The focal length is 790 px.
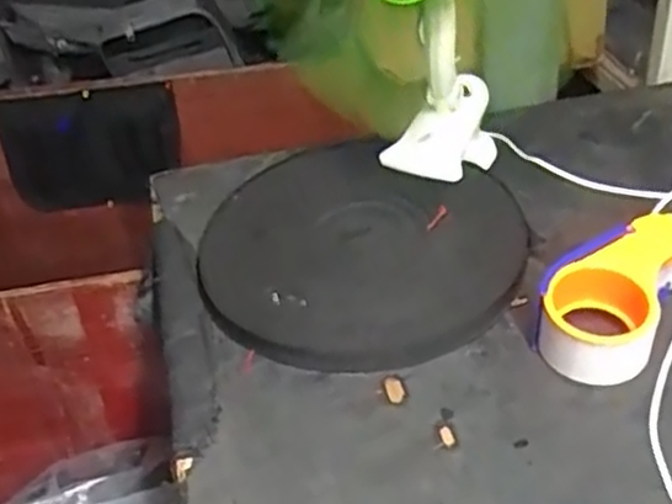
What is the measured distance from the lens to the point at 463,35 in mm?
1228

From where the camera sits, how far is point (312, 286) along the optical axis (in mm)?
656

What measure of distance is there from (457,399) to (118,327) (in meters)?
0.58

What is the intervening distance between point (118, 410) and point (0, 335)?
190 millimetres

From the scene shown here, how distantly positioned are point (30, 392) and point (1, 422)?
0.07 meters

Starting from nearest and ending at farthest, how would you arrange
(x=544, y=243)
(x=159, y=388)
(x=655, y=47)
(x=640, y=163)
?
(x=544, y=243)
(x=640, y=163)
(x=159, y=388)
(x=655, y=47)

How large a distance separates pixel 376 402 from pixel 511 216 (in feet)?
0.74

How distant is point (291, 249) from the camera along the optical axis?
684 mm

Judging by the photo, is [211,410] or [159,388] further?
[159,388]

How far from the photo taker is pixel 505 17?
119.6cm

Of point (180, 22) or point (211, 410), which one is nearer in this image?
point (211, 410)

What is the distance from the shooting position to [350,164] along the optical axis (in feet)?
2.53

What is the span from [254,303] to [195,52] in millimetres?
916

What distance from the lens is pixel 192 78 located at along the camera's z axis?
146.8cm

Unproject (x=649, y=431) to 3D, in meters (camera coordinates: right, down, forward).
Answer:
(0.213, 0.122, 0.534)

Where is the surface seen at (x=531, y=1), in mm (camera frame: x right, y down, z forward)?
(287, -368, 1159)

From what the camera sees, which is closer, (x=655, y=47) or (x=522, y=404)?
(x=522, y=404)

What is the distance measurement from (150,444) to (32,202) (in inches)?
28.18

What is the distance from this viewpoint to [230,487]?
0.53 m

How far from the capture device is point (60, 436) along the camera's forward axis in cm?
110.6

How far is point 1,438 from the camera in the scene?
109.3 cm

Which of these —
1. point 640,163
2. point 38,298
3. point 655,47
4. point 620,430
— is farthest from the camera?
point 655,47

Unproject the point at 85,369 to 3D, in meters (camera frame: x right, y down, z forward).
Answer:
(-0.325, 0.152, 1.046)
